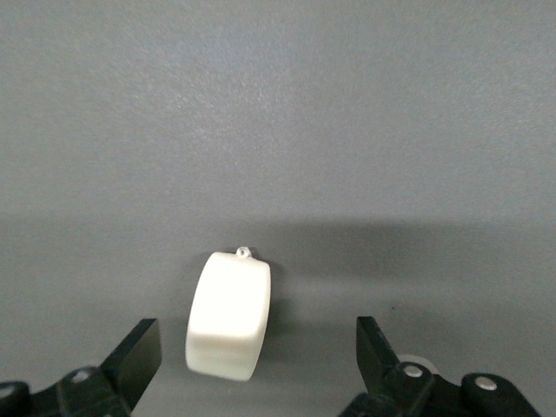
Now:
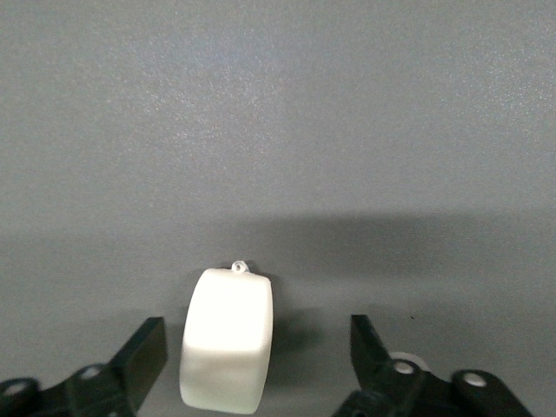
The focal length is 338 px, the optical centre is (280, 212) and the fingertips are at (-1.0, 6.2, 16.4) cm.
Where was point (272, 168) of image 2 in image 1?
[278, 166]
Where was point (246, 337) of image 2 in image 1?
[245, 317]
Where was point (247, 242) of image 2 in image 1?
[251, 231]
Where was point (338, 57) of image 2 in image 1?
[344, 73]
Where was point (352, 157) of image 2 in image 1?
[349, 162]
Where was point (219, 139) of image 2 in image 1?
[232, 137]
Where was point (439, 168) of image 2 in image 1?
[425, 177]
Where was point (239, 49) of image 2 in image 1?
[256, 58]
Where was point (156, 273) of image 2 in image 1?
[168, 253]
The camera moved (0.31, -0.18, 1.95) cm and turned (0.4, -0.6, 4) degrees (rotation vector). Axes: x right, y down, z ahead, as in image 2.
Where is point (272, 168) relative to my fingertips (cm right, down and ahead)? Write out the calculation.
Match in image 1: (278, 166)
Lens distortion: small
Corrected for the turn = (278, 166) rotated by (-0.4, 0.6, -4) degrees = (278, 169)
Parallax in x = 278 - 272 = 6 px, too small to triangulate
Depth by eye ≈ 15.9 cm
Right of the camera = (x - centre x) * depth / focal length = (272 - 280) * 15.9 / 338 = -0.4 cm
Down from the camera = (y - centre y) * depth / focal length = (168 - 212) * 15.9 / 338 = -2.1 cm
From the fingertips = (right, down, depth) - fingertips = (-0.4, -2.1, 15.9) - (-1.0, 6.2, 16.4) = (0.6, -8.3, -0.5) cm
If I closed now, would that point be between the fingertips? no
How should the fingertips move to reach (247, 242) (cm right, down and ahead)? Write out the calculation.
Match in image 1: (251, 231)
Lens distortion: small
Corrected for the turn = (251, 231) rotated by (-0.4, 0.6, -4) degrees = (256, 235)
Parallax in x = 256 - 247 = 9 px, too small to triangulate
Depth by eye ≈ 16.3 cm
Right of the camera = (x - centre x) * depth / focal length = (247 - 280) * 16.3 / 338 = -1.6 cm
Down from the camera = (y - centre y) * depth / focal length = (242 - 212) * 16.3 / 338 = 1.4 cm
From the fingertips = (right, down, depth) - fingertips = (-1.6, 1.4, 16.3) - (-1.0, 6.2, 16.4) = (-0.6, -4.8, -0.1) cm
If I closed now, would that point be between the fingertips? no
